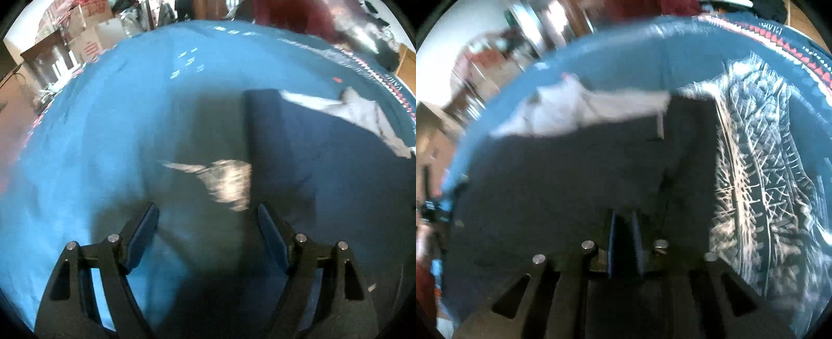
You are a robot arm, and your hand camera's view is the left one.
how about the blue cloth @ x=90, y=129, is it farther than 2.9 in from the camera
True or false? true
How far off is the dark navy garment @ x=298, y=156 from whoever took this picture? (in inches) Somewhere near 4.8 in.
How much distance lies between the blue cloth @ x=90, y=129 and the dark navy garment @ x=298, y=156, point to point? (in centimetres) I'd say 20.2 cm.
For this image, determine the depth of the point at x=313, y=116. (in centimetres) 15.4 cm.
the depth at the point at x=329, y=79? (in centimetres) It's 22.5 cm away.
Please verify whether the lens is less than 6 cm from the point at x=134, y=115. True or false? false
